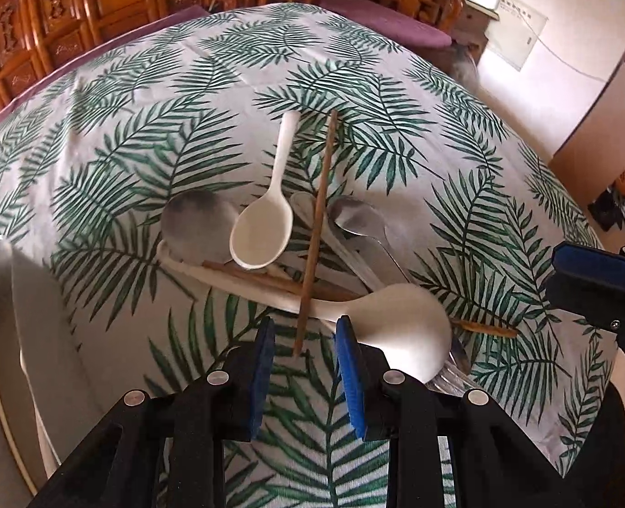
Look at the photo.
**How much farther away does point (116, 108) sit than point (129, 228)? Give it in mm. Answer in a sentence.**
From the viewpoint, point (116, 108) is farther than point (129, 228) by approximately 58 millimetres.

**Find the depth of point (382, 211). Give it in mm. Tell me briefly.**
Measured from the camera, point (382, 211) is 187 millimetres away.

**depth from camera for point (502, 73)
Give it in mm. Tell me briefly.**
Point (502, 73) is at a depth of 1088 millimetres.

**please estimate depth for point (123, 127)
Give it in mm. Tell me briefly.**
Point (123, 127) lies at roughly 204 millimetres from the camera.

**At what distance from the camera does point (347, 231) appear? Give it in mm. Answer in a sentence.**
From the viewpoint of this photo, point (347, 231) is 176 millimetres away.

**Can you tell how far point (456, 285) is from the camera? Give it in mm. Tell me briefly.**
The image puts point (456, 285) at a depth of 169 millimetres.

